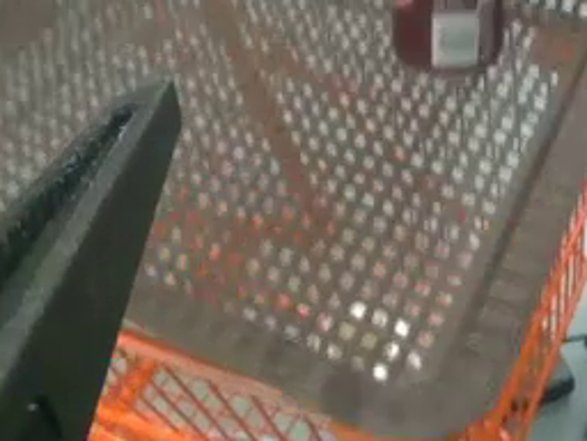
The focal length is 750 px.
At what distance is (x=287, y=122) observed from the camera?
0.425 m

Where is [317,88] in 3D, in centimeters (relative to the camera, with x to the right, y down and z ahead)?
(1.5, -7.7, 43.5)

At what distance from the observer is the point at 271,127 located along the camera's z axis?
0.426m

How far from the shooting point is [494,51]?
0.387 meters

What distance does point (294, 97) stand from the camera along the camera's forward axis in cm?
43.5

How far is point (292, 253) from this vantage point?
377mm

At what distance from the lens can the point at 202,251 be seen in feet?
1.268

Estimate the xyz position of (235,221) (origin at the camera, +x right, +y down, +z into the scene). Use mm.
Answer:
(-28, 0, 394)

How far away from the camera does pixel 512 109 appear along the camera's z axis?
1.313 feet

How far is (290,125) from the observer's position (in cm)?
42.3

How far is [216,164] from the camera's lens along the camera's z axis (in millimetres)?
417

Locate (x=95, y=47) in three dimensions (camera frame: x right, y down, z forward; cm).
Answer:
(-12.1, -10.9, 48.2)
